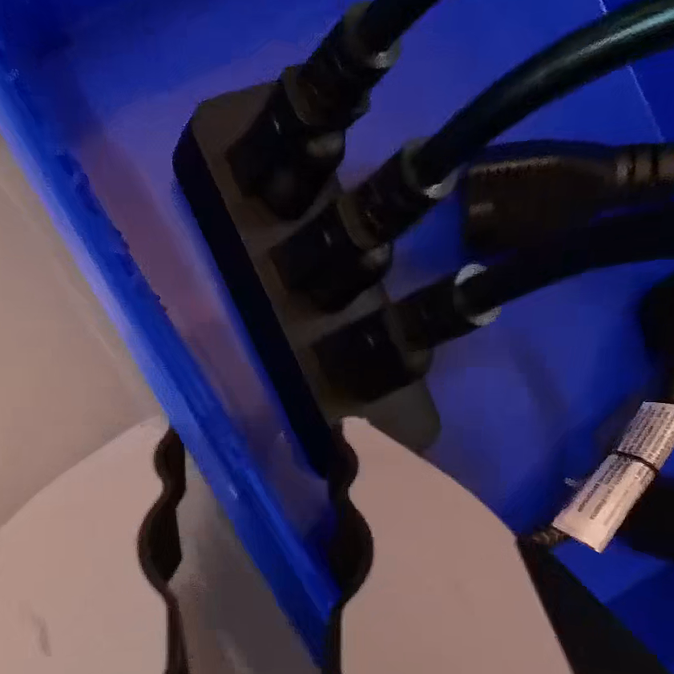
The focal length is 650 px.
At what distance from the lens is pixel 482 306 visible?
0.150 meters

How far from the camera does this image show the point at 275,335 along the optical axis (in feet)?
0.636

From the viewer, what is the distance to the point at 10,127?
0.112 meters

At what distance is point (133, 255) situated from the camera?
0.213 meters

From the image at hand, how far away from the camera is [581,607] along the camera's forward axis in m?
0.081

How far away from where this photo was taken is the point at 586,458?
24.7 cm

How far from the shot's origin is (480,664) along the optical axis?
0.230 ft

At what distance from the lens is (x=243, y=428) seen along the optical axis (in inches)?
8.48
